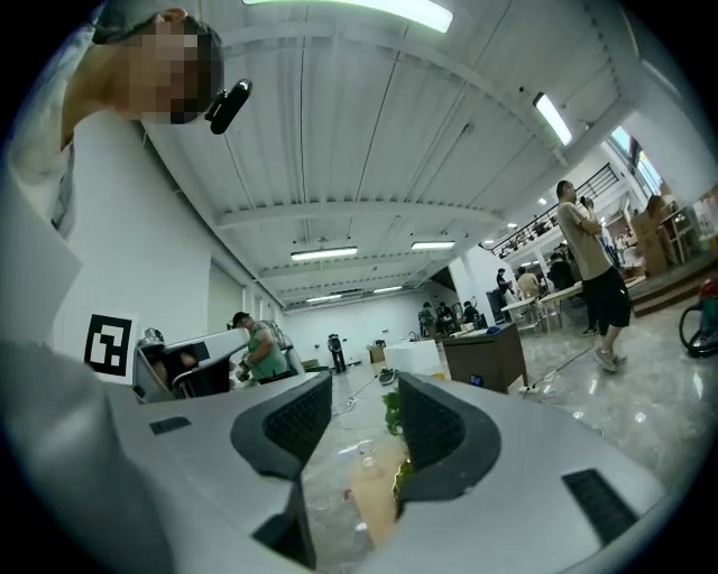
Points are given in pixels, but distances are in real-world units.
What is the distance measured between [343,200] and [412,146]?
1139mm

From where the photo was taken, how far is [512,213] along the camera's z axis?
2.909 meters

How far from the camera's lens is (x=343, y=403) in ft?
8.285

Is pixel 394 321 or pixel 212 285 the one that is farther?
pixel 394 321

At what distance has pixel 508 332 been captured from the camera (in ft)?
4.443

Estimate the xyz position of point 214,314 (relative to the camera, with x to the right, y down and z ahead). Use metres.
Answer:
(-2.308, 0.411, 2.172)

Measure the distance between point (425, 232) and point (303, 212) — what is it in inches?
106.43

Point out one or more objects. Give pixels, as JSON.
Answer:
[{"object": "table", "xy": [369, 481]}]

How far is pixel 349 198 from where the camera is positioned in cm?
224.4

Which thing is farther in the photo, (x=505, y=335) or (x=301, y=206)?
(x=301, y=206)

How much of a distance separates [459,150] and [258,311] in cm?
523.5

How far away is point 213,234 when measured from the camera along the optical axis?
200.3 cm

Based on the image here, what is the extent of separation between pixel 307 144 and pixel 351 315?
5.182 m

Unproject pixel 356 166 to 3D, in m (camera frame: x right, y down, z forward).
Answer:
(-0.060, -1.441, 1.749)

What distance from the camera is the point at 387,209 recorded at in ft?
7.880

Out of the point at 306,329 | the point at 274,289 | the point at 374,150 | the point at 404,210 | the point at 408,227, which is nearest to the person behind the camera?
the point at 374,150

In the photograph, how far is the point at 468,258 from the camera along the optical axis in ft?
14.820

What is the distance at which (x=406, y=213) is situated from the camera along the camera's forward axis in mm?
2551
